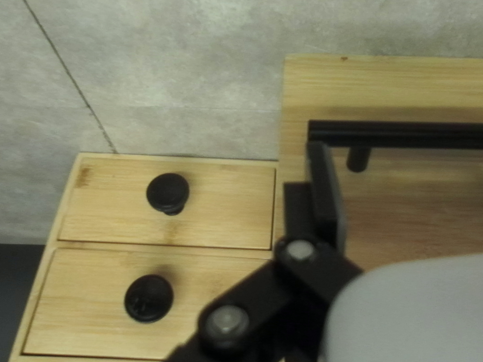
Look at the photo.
> Suppose a robot must pull the round black knob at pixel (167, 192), not push it, so it ends up further off-centre in the image. Which side of the round black knob should the gripper hold, right or left?
Left.
> Which half of the photo, right or left, would you crop off to get rid of the round black knob?
Left.
